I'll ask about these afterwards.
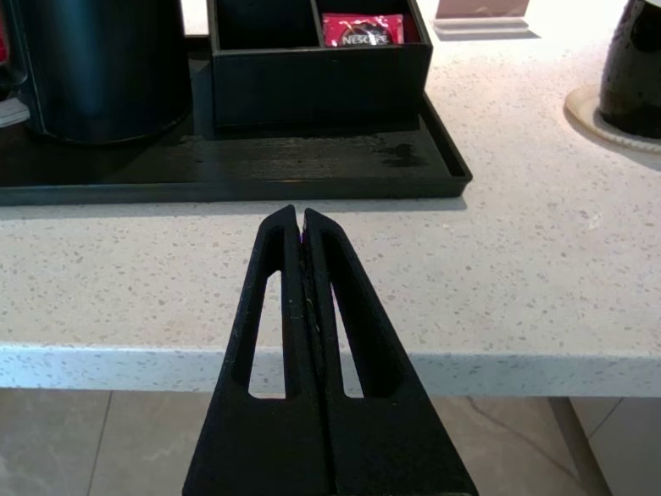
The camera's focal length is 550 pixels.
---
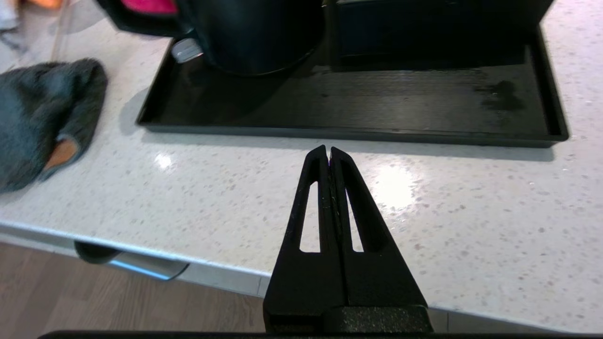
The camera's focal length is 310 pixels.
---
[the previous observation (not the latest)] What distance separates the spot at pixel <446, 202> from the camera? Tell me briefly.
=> The spot at pixel <446, 202> sits 15.3 inches from the camera.
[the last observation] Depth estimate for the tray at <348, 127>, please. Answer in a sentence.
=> Seen from the camera, the tray at <348, 127> lies at a depth of 9.9 inches.
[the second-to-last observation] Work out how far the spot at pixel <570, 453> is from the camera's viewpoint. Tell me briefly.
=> The spot at pixel <570, 453> sits 47.2 inches from the camera.
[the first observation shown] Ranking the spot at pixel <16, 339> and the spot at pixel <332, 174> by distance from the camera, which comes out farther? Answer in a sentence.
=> As for the spot at pixel <16, 339> and the spot at pixel <332, 174>, the farther away is the spot at pixel <332, 174>.
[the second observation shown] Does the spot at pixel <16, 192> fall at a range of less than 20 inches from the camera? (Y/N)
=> Y.
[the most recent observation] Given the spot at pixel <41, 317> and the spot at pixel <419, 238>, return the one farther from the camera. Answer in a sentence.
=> Of the spot at pixel <41, 317> and the spot at pixel <419, 238>, the more distant from the viewpoint is the spot at pixel <41, 317>.
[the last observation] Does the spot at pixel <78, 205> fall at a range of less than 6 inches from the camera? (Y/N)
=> N.
